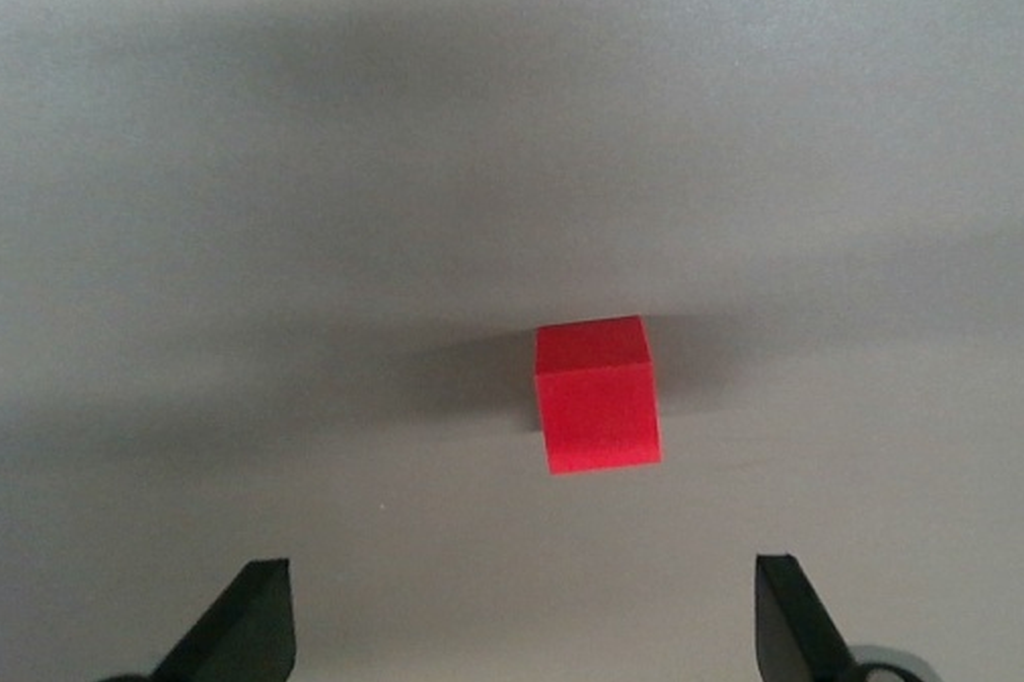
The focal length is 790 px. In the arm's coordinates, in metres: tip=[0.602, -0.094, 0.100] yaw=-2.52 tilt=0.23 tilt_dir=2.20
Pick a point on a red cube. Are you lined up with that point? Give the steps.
Red cube: at (597, 392)
Spot straight below the gripper: (537, 395)
Gap right in the picture ≈ 0.019 m
Gap up in the picture ≈ 0.000 m
Picture right, in the arm's axes = (cos(yaw), sin(yaw)) = (cos(-2.52), sin(-2.52)) = (-0.813, -0.582)
Picture up, in the arm's axes = (-sin(yaw), cos(yaw)) = (0.582, -0.813)
Move = gap right × picture right + gap up × picture up = 0.019 × (-0.813, -0.582) + 0.000 × (0.582, -0.813) = (-0.015, -0.011) m
Goal = tip + move = (0.602, -0.094) + (-0.015, -0.011) = (0.587, -0.105) m
Length of the move = √((-0.015)² + (-0.011)²) = 0.019 m
Lined up (within 0.02 m)? 0.019 < 0.02, so yes
